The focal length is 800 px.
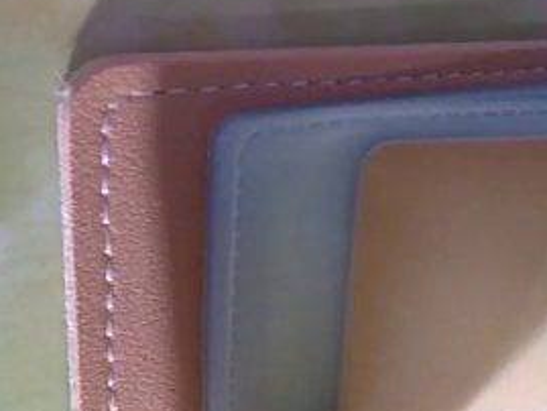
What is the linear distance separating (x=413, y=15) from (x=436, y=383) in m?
0.04

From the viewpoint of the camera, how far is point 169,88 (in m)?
0.07

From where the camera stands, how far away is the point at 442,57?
0.08 m

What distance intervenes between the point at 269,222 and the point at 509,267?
0.03 meters

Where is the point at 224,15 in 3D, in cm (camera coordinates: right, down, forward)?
(-0.4, -1.7, 7.4)

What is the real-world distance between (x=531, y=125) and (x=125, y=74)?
4.4cm

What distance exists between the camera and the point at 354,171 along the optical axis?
7.9 centimetres

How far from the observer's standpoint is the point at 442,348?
0.09 metres

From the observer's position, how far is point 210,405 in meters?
0.09

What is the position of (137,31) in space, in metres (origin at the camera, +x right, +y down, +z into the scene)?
(-0.012, -0.015, 0.070)

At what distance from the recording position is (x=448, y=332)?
0.292ft

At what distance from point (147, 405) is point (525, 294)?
0.142 ft

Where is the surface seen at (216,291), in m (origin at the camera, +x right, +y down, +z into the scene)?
(-0.006, 0.008, 0.079)

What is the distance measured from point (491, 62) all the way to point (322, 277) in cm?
3.0

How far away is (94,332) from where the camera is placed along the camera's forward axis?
0.258 feet

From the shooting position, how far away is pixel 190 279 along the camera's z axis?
0.260 ft

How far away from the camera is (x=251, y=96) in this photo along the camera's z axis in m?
0.07

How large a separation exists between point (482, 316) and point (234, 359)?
0.03 metres
